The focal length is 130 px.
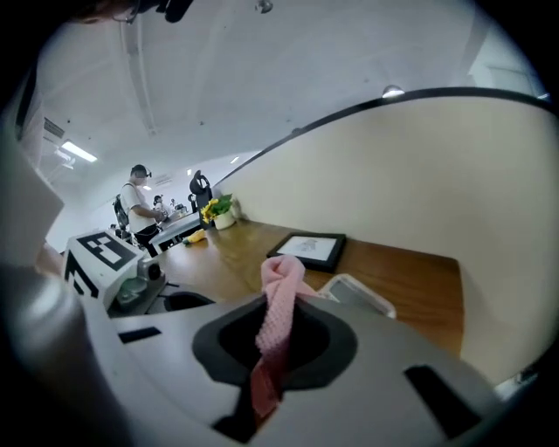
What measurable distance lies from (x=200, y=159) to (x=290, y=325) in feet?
15.229

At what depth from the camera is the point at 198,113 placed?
265.2 cm

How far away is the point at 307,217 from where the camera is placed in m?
0.367

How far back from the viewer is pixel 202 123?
285.7 cm

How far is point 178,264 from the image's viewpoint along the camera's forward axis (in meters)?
0.412

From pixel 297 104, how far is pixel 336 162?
4.798 m

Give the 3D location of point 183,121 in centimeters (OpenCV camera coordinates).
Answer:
(-265.6, -288.9, 261.1)

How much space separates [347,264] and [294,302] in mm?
179

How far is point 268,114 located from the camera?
3537 mm

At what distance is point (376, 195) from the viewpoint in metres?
0.206

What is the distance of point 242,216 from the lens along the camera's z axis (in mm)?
759

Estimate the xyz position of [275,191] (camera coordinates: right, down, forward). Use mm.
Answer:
(-14, -113, 429)

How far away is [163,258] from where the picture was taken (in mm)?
522

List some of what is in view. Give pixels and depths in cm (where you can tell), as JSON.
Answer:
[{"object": "potted yellow flower", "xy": [214, 209], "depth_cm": 66.2}, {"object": "person", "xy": [140, 205]}]

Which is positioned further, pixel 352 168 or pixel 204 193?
pixel 204 193

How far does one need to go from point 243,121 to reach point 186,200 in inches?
130.64

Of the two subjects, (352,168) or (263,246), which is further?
(263,246)

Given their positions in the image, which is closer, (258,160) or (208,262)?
(208,262)
